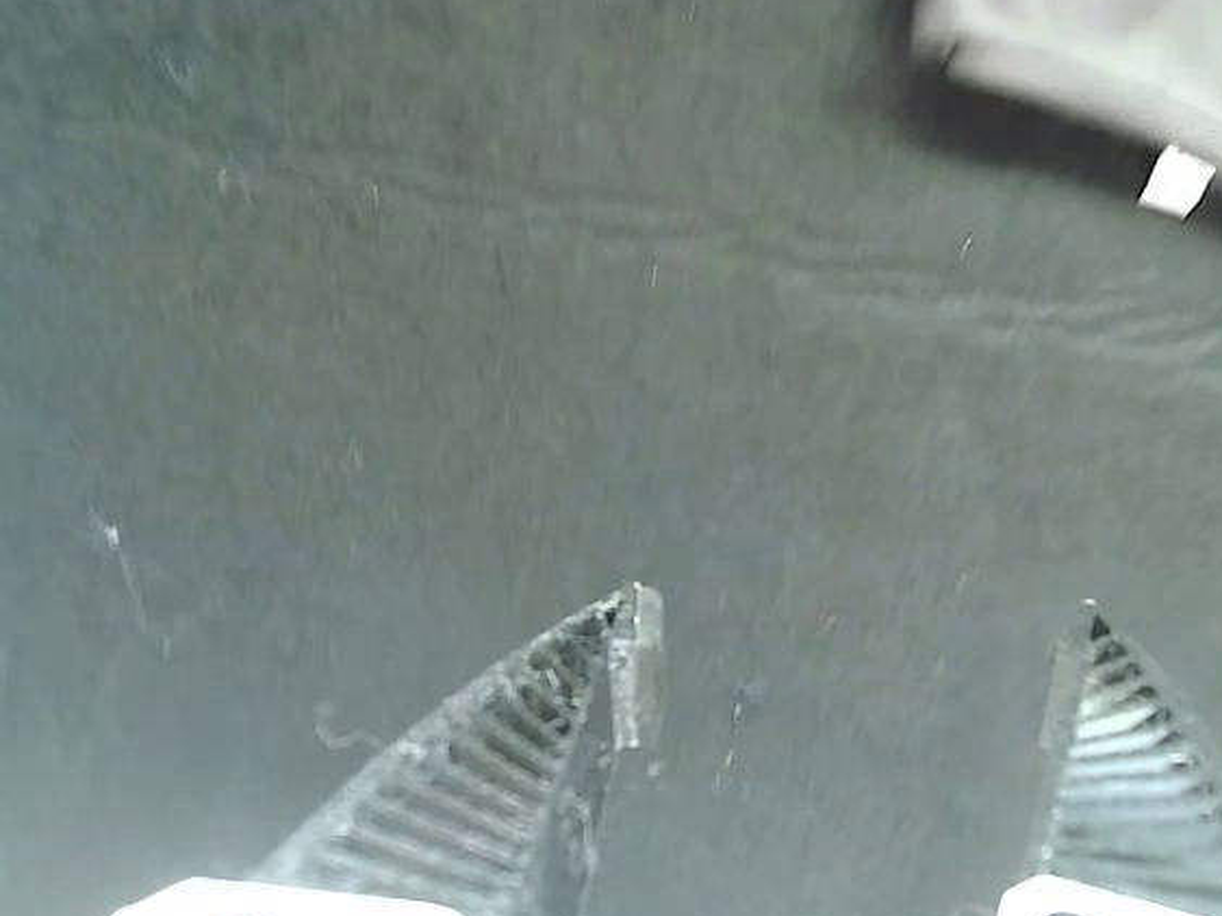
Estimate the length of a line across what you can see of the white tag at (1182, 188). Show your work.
Physical size ≈ 1.7 cm
Edge pixels: (1149, 172), (1203, 199)
Size in the image = √((1203 − 1149)² + (199 − 172)²) = 60 px
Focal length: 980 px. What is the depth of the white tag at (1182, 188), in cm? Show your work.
Depth = focal length × physical size / size in the image = 980 × 1.7 / 60 = 27.8 cm
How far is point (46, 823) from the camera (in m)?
0.280
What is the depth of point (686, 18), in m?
0.262
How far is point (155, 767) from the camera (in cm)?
27.9
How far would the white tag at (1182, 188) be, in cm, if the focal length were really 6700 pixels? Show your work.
Depth = focal length × physical size / size in the image = 6700 × 1.7 / 60 = 189.8 cm
